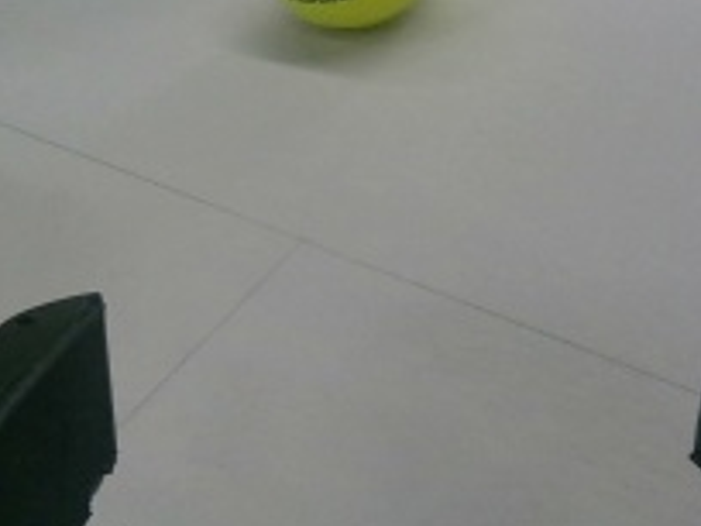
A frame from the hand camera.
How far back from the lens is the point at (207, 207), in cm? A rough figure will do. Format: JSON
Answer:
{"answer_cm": 22}
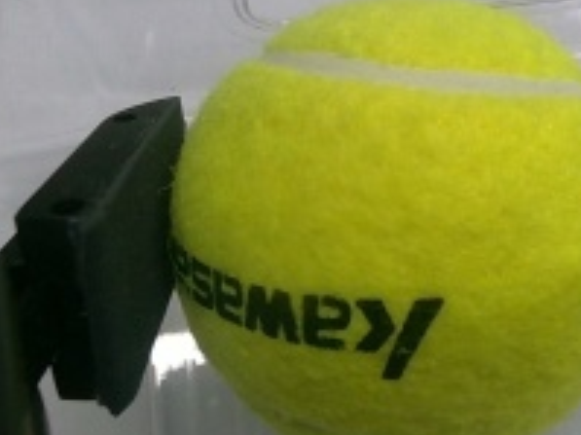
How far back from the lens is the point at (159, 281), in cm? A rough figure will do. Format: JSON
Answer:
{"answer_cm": 10}
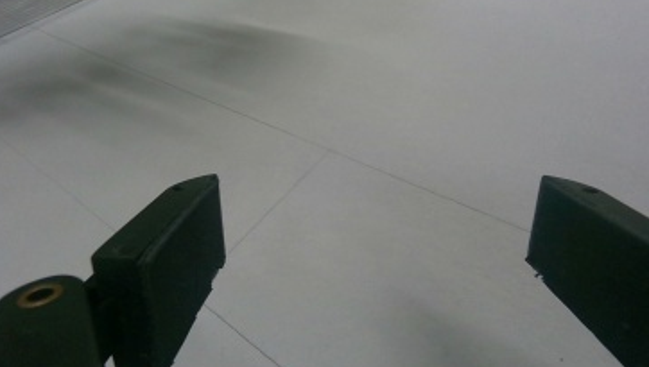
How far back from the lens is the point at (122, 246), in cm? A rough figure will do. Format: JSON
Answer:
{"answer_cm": 7}
